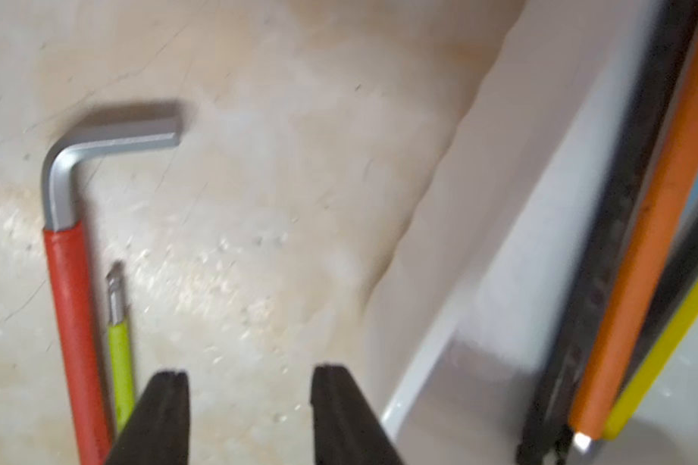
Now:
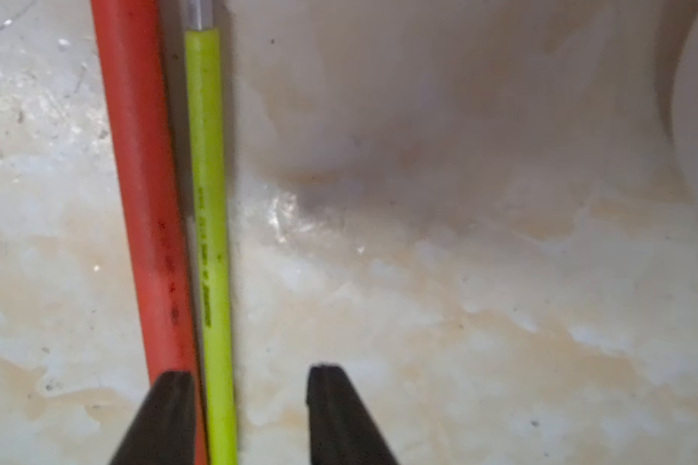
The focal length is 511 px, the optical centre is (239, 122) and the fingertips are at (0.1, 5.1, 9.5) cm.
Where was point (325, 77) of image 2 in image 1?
[186, 339]
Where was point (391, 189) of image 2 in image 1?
[231, 397]
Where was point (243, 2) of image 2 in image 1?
[137, 301]
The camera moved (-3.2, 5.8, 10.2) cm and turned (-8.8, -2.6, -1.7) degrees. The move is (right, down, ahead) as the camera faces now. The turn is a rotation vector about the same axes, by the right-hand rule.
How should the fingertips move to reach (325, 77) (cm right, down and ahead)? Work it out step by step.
Match in image 1: (186, 339)
Lens distortion: small, but non-square pixels can throw off triangulation
Depth ≈ 11.4 cm
Right of the camera = (x - centre x) * depth / focal length = (325 - 239) * 11.4 / 511 = 1.9 cm
Down from the camera = (y - centre y) * depth / focal length = (77 - 122) * 11.4 / 511 = -1.0 cm
Offset = (right, down, depth) - fingertips = (1.9, -1.0, 11.4) - (0.1, 5.1, 9.5) = (1.8, -6.1, 1.9) cm
Would the fingertips close on that exact spot? no
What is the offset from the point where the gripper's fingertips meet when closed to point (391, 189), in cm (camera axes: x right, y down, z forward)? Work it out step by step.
Match in image 1: (231, 397)
Lens distortion: small
Corrected for the turn = (231, 397) rotated by (8.8, 2.6, 1.7) degrees = (247, 303)
Shift in x = 247 - 391 = -144 px
Pixels from centre = 247 - 239 = 8 px
Depth = (focal length * move right - pixels from centre * move ahead) / shift = (511 * (-3.2) - 8 * 10.2) / (-144) = (-1635.2 - 81.6) / (-144) = -1716.8 / (-144) = 11.9 cm
Right of the camera = (x - centre x) * depth / focal length = (391 - 239) * 11.9 / 511 = 3.5 cm
Down from the camera = (y - centre y) * depth / focal length = (189 - 122) * 11.9 / 511 = 1.6 cm
Offset = (right, down, depth) - fingertips = (3.5, 1.6, 11.9) - (0.1, 5.1, 9.5) = (3.4, -3.5, 2.4) cm
Would the fingertips close on that exact spot? no
